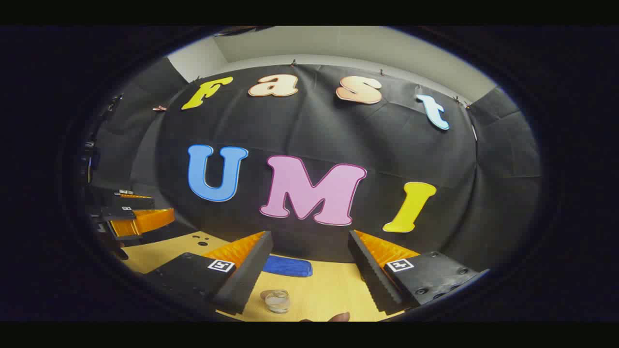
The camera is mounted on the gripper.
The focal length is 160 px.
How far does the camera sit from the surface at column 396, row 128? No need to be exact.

53 centimeters

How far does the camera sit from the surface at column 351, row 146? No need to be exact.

54 centimeters

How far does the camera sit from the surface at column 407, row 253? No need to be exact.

9 centimeters

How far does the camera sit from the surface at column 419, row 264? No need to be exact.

7 centimeters

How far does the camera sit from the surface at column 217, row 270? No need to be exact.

7 centimeters

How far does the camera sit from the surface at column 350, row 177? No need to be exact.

55 centimeters

